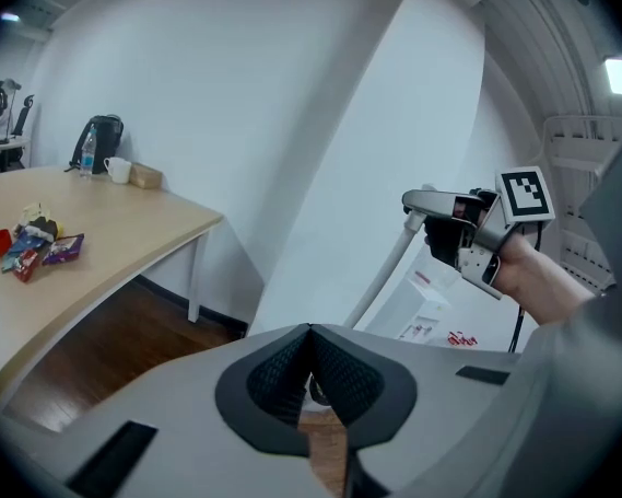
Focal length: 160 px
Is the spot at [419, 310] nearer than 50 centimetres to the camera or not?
no
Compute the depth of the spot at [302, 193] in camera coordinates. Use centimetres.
75.3 centimetres
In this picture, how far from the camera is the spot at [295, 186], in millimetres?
741 millimetres
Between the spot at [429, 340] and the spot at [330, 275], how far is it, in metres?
1.529 metres
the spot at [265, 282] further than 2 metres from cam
no
